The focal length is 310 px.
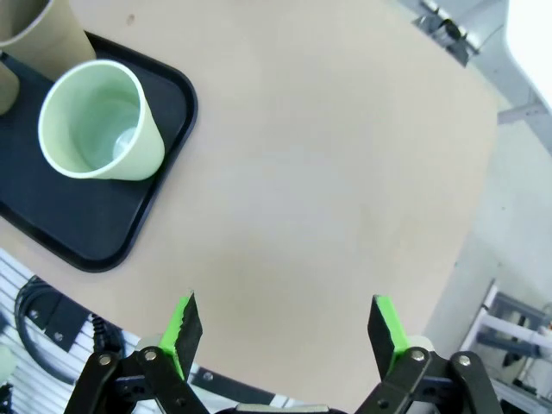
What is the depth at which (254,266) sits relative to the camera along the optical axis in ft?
1.22

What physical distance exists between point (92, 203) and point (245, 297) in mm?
219

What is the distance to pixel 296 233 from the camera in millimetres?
382

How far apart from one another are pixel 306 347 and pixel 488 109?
1.656 ft

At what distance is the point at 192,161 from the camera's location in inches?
13.94

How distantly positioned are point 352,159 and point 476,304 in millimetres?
1709

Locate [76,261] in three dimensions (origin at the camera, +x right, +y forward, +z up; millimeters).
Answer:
(-240, 317, -53)

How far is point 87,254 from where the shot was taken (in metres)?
0.33

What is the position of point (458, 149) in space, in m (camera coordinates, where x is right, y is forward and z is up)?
(0.288, 0.431, 0.107)

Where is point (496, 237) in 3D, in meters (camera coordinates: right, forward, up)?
(1.338, 1.577, -0.126)

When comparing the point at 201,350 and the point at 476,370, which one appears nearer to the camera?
the point at 476,370

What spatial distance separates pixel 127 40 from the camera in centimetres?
32.9

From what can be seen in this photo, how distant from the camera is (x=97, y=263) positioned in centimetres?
33.0

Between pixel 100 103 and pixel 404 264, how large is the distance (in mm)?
421

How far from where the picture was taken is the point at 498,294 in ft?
5.13

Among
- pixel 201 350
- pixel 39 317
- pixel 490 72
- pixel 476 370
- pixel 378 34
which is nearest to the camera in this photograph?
pixel 476 370

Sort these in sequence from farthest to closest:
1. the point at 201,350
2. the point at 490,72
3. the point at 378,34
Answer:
the point at 490,72 → the point at 378,34 → the point at 201,350

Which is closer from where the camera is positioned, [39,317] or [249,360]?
[249,360]

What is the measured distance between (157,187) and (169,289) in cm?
12.1

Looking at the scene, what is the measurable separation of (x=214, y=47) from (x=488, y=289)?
1.96m

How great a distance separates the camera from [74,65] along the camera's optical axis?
274 millimetres

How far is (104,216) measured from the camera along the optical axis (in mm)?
333

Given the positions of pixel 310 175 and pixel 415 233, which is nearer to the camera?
pixel 310 175
